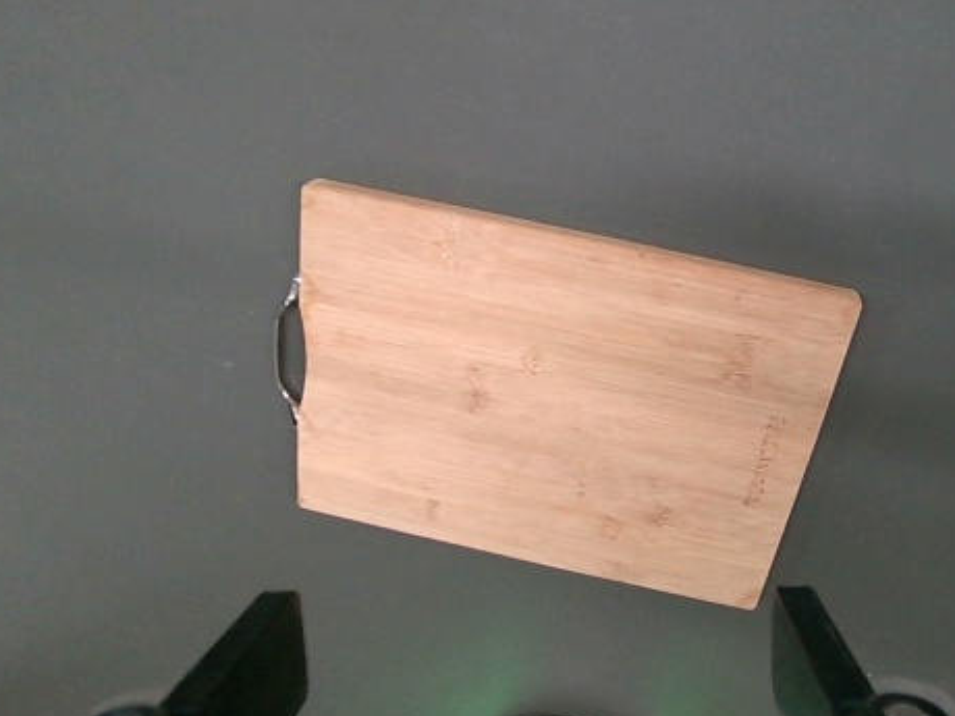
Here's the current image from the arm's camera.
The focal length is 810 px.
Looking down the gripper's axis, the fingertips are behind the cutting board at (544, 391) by 34.0 cm.
